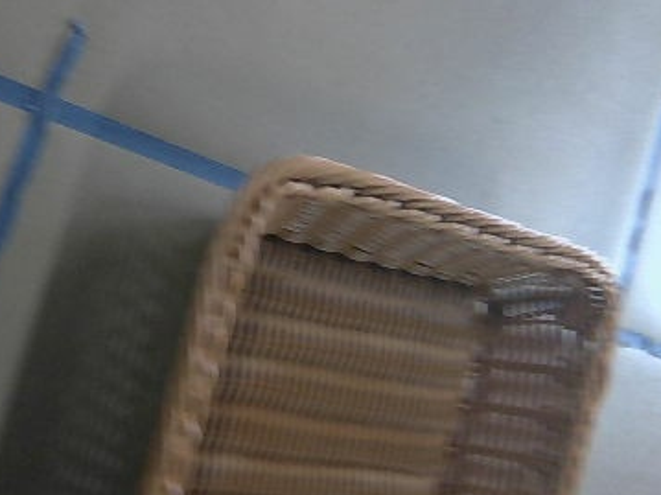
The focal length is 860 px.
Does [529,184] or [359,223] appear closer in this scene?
[359,223]

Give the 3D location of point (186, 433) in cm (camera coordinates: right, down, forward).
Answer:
(-5.4, 7.0, 32.6)

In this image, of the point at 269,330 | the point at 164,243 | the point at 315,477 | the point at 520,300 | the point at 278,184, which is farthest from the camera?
the point at 520,300

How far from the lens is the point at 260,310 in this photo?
38.7cm

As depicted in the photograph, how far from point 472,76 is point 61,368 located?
26.1 centimetres

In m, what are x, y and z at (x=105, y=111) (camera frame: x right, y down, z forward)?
(-0.092, -0.056, 0.343)

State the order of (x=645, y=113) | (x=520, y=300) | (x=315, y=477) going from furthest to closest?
(x=645, y=113) > (x=520, y=300) > (x=315, y=477)

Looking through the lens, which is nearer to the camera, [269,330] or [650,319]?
[269,330]

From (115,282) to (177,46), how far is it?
0.341 feet

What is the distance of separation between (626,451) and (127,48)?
1.357ft

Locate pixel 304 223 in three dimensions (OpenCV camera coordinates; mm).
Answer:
(-11, -10, 364)

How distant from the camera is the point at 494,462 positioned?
47.3 centimetres

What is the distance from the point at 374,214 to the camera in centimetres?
35.7

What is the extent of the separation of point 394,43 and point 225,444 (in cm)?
21.1

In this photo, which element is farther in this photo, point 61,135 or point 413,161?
point 413,161

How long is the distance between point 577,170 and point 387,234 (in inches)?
7.40

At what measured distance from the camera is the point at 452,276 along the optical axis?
1.469 ft

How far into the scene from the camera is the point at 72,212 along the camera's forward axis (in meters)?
0.339

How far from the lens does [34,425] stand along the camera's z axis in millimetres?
338

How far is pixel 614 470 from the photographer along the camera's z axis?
1.863 ft

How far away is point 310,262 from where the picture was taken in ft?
1.319

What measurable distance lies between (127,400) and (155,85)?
0.133 m

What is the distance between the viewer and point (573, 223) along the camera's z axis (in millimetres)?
522
